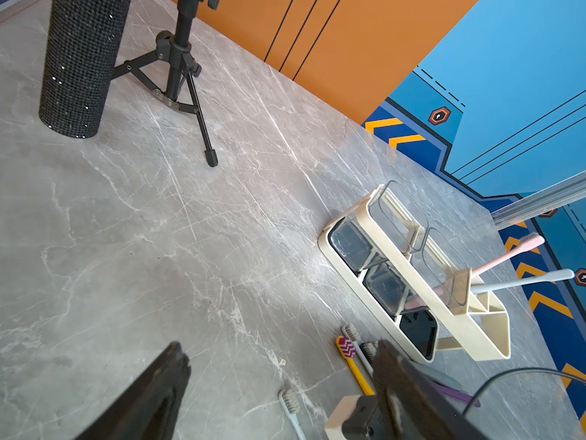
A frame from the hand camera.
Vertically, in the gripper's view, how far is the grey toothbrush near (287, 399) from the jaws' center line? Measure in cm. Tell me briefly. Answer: Shift 19 cm down to line up.
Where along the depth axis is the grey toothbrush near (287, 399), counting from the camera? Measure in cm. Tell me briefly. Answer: Around 26 cm.
